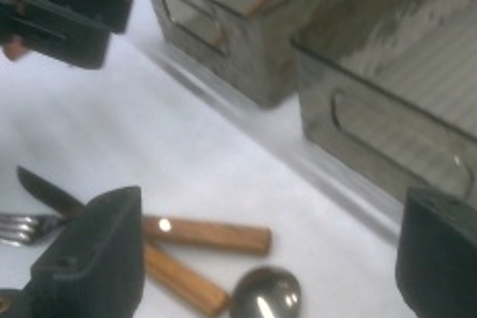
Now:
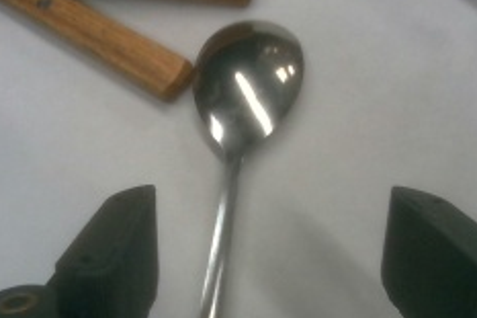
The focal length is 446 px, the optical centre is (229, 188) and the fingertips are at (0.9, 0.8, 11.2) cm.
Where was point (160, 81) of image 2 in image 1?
[208, 306]
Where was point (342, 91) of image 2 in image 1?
[328, 314]
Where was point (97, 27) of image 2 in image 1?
[171, 268]
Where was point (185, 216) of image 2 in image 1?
out of view
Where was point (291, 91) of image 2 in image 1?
[294, 313]
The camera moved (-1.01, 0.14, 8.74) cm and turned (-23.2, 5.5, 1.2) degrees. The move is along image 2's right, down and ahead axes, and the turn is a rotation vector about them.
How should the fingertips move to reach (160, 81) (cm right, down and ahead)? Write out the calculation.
In image 1: (208, 306)
Lens distortion: small
Corrected for the turn = (208, 306) rotated by (23.2, -5.5, -1.2) degrees = (166, 123)
Disparity in y = 123 - 81 = 42 px
Pixels from centre = 123 - 188 = -65 px
Depth = (focal length × move down - pixels from centre × move ahead) / disparity = (446 × 0.14 - (-65) × 8.74) / 42 = (62.44 - (-568.1)) / 42 = 630.54 / 42 = 15.0 cm
Right of the camera = (x - centre x) × depth / focal length = (160 - 229) × 15.0 / 446 = -2.3 cm
Down from the camera = (y - centre y) × depth / focal length = (81 - 188) × 15.0 / 446 = -3.6 cm
Offset = (right, down, depth) - fingertips = (-2.3, -3.6, 15.0) - (0.9, 0.8, 11.2) = (-3.2, -4.4, 3.8) cm
Between the fingers? no
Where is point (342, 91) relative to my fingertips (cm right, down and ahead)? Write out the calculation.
In image 1: (328, 314)
Lens distortion: small
Corrected for the turn = (328, 314) rotated by (23.2, -5.5, -1.2) degrees = (282, 128)
Disparity in x = 282 - 342 = -60 px
Pixels from centre = 282 - 229 = 53 px
Depth = (focal length × move right - pixels from centre × move ahead) / disparity = (446 × (-1.01) - 53 × 8.74) / (-60) = (-450.46 - 463.22) / (-60) = -913.68 / (-60) = 15.2 cm
Right of the camera = (x - centre x) × depth / focal length = (342 - 229) × 15.2 / 446 = 3.9 cm
Down from the camera = (y - centre y) × depth / focal length = (91 - 188) × 15.2 / 446 = -3.3 cm
Offset = (right, down, depth) - fingertips = (3.9, -3.3, 15.2) - (0.9, 0.8, 11.2) = (3.0, -4.1, 4.0) cm
Between the fingers? no
